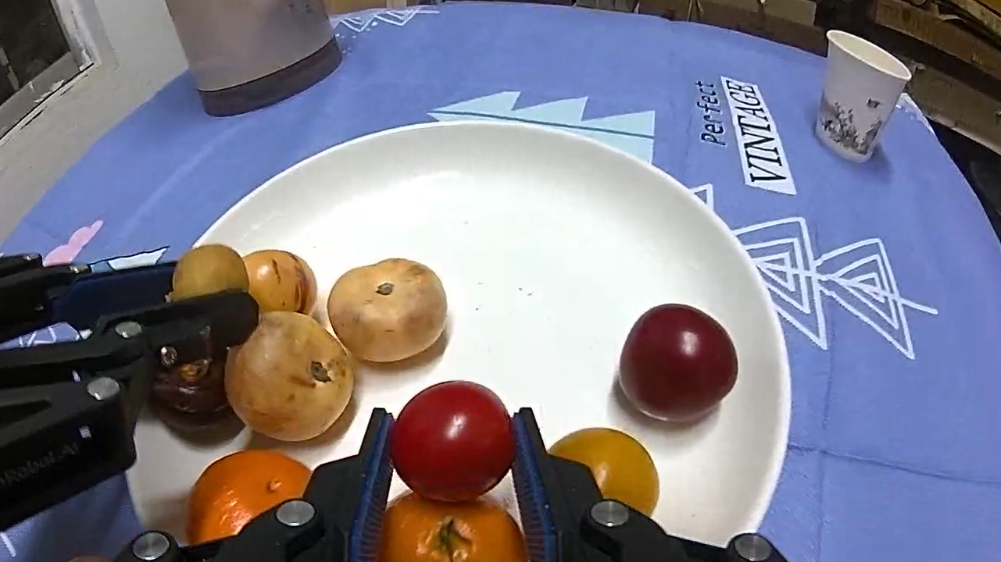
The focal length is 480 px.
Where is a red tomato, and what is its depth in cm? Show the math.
Pixel: (452, 440)
Endpoints: (391, 441), (515, 441)
Apparent size = 515 - 391 = 124 px
Actual size ≈ 2.9 cm
Distance from the camera = focal length * actual size / apparent size = 480 * 2.9 / 124 = 11.2 cm
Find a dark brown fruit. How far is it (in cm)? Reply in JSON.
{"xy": [192, 388], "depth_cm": 15.9}
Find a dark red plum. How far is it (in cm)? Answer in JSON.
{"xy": [679, 360], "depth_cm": 13.7}
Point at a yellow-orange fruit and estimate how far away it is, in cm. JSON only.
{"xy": [613, 466], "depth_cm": 11.8}
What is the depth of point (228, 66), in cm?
37.3
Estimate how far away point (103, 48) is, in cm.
96.8
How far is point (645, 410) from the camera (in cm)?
15.0
